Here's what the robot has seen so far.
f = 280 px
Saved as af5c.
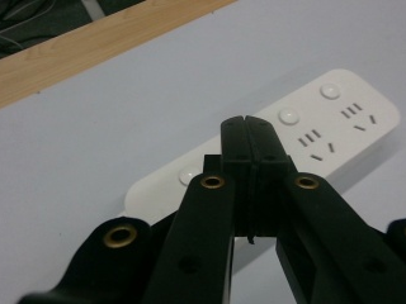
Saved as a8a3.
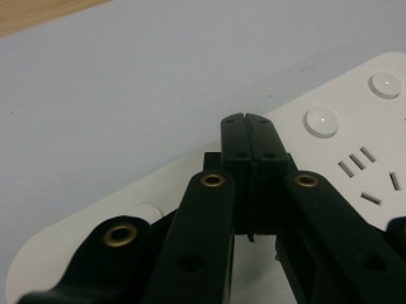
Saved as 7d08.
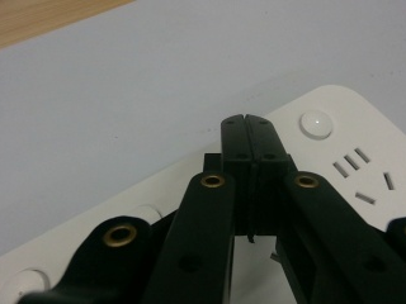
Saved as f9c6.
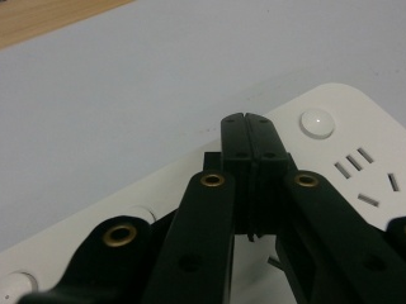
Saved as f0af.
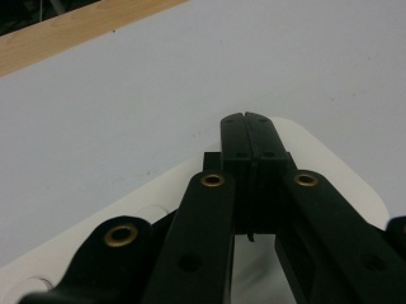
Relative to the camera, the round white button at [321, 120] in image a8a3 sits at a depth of 11.8cm.
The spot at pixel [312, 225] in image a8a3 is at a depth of 5.6cm.
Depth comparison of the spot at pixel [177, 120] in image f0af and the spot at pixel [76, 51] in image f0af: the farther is the spot at pixel [76, 51] in image f0af.
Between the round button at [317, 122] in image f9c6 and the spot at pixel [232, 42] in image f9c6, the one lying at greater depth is the spot at pixel [232, 42] in image f9c6.
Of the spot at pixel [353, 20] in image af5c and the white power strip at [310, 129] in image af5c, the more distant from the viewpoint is the spot at pixel [353, 20] in image af5c.
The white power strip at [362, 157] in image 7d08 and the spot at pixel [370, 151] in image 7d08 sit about 0.6cm from each other.
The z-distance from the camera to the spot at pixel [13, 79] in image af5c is 30.9cm.
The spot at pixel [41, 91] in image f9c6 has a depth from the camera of 18.4cm.
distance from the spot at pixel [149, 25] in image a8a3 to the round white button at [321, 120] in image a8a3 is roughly 14.8cm
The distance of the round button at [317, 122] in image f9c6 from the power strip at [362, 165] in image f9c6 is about 2.6cm.
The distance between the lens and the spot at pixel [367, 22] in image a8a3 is 20.0cm.
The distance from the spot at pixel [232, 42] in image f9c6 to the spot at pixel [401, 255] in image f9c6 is 17.6cm.
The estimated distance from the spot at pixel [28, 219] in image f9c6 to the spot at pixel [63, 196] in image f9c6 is 1.8cm.
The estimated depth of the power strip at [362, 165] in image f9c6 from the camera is 10.7cm.
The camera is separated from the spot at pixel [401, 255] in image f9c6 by 5.2cm.
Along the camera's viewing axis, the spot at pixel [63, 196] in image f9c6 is 14.3cm out.
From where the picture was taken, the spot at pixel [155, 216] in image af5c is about 17.4cm away.
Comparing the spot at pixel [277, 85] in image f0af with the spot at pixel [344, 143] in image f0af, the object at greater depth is the spot at pixel [277, 85] in image f0af.
